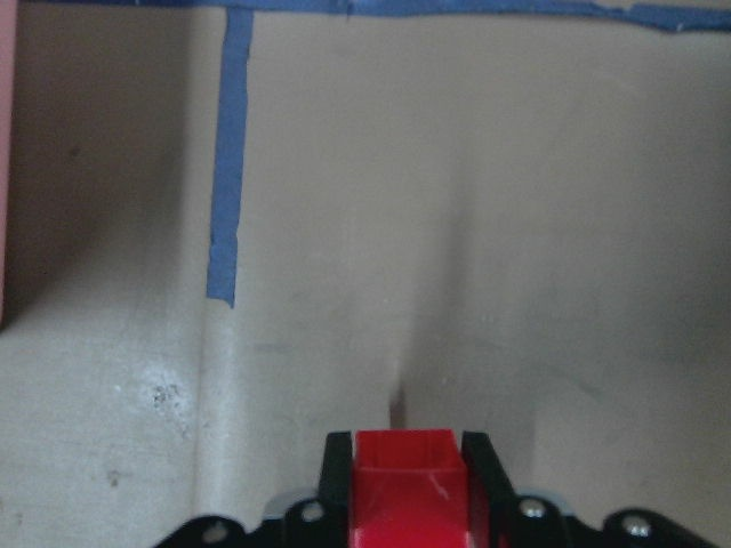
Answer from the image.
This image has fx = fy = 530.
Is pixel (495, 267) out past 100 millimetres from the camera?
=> yes
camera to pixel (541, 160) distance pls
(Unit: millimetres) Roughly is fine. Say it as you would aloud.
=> one hundred seventy-nine millimetres
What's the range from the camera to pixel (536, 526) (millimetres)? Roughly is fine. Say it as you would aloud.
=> one hundred six millimetres
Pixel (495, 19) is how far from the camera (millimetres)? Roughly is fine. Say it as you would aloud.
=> one hundred seventy-eight millimetres
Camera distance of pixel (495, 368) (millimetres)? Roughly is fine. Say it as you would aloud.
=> one hundred eighty-three millimetres
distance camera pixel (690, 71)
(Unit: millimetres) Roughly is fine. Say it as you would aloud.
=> one hundred seventy-six millimetres
